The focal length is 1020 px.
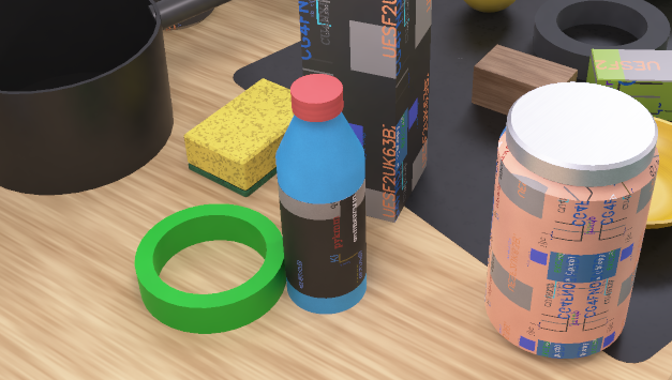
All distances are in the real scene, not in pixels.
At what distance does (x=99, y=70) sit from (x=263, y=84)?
0.169 meters

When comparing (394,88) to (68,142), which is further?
(68,142)

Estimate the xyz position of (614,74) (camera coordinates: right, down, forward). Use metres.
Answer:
(0.215, -0.090, 0.795)

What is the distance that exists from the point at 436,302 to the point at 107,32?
38.1cm

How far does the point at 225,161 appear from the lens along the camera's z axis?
74.4 centimetres

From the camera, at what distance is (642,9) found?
89.6cm

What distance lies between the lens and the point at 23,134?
726 millimetres

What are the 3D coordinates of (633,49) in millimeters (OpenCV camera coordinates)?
(238, -112, 820)

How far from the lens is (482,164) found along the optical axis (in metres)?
0.777

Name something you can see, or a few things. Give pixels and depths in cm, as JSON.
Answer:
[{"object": "pot", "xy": [68, 51], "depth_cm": 87.1}, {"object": "block", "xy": [513, 77], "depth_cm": 80.0}, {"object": "bottle", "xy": [322, 200], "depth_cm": 60.1}]

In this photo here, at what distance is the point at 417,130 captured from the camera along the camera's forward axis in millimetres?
727

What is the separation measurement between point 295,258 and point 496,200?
0.437ft

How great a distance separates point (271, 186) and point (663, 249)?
0.281 metres

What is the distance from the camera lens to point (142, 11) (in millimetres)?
817

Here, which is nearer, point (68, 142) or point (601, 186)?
point (601, 186)

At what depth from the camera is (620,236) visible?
563mm

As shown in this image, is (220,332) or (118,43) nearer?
(220,332)

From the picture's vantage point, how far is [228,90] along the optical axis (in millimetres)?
864
